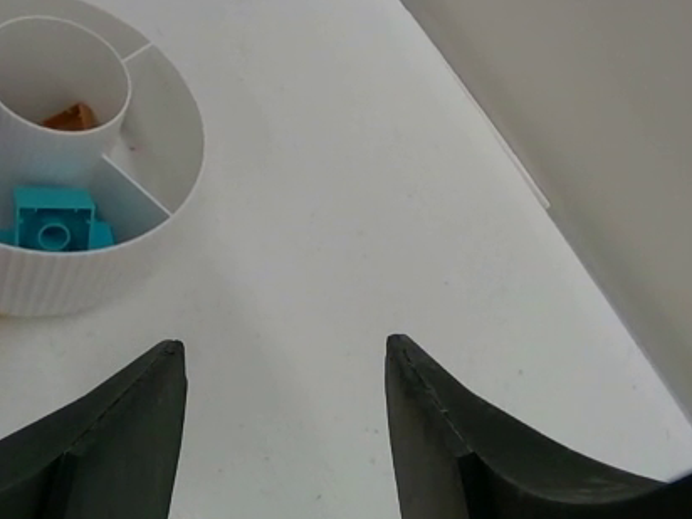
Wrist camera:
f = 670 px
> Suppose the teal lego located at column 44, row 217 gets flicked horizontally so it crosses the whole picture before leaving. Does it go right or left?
Right
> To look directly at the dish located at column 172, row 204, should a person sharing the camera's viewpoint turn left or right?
Left
